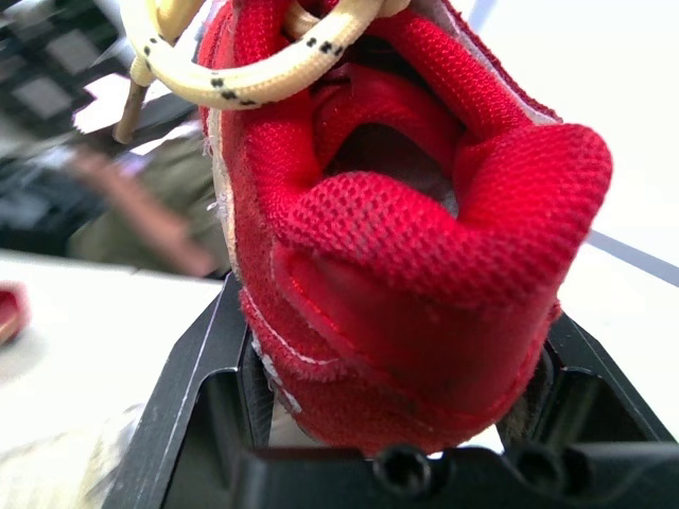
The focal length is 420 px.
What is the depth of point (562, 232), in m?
0.05
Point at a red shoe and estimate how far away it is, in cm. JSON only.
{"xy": [399, 310], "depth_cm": 5.3}
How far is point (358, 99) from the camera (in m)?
0.07
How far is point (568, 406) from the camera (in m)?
0.07
